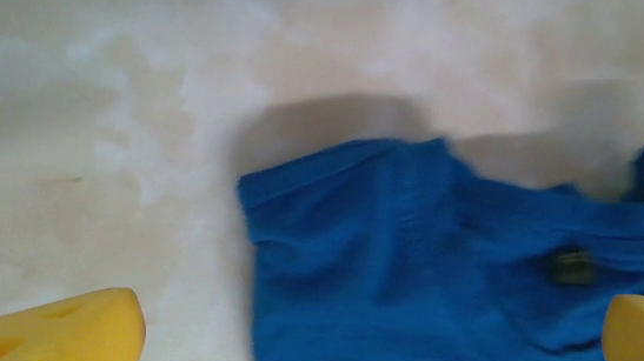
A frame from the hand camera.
Looking through the wrist camera, on which side of the gripper would you find the small black tag near 571,266: right or left?

Right

Want the t-shirt near 432,293 closer to the image centre? Push it from which side, right or left?

Right

Which half of the photo could you skip when looking for the part of the t-shirt near 432,293, right or left?

Left

